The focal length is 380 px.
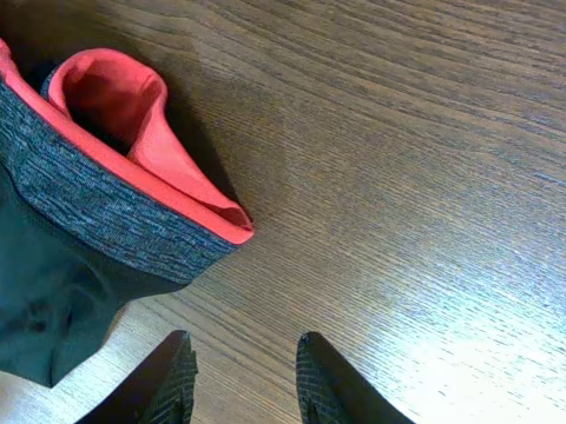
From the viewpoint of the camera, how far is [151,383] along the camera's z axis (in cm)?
6.4

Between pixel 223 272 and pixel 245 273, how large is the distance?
0.58 inches

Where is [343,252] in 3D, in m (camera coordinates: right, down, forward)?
(0.030, 0.021, 0.200)

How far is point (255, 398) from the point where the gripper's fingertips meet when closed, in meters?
0.176

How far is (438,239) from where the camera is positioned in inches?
7.23

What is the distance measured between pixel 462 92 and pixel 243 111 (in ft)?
0.322

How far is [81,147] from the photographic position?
0.518ft

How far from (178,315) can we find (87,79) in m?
0.153

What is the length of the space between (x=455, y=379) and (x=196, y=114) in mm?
191

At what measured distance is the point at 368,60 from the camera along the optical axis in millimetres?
170

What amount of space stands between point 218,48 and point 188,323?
0.553 ft

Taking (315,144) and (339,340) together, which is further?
(339,340)

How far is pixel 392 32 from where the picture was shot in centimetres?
16.5

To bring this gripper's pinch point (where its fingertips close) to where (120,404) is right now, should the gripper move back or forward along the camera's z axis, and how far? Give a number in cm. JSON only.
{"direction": "back", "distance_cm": 3.8}

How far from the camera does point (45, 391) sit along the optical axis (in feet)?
1.075

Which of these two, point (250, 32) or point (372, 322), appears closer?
point (250, 32)

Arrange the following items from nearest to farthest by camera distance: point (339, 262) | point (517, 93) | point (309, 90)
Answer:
point (517, 93) → point (309, 90) → point (339, 262)

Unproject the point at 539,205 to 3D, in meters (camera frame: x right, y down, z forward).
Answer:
(0.105, -0.003, 0.168)

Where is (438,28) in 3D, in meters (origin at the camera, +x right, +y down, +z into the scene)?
(0.062, -0.074, 0.160)

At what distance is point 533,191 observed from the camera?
0.547 feet

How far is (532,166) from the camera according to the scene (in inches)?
6.46

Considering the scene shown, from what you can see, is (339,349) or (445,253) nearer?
(445,253)

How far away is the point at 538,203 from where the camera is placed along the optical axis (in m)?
0.167

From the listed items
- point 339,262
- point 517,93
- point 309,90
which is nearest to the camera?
point 517,93

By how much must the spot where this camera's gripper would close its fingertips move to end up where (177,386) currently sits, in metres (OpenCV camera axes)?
(-0.013, 0.004, -0.012)

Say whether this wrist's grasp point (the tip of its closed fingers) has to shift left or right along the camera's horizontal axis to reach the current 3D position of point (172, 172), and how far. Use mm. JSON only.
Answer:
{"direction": "left", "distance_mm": 39}

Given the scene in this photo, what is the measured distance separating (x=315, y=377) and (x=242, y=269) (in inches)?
5.69
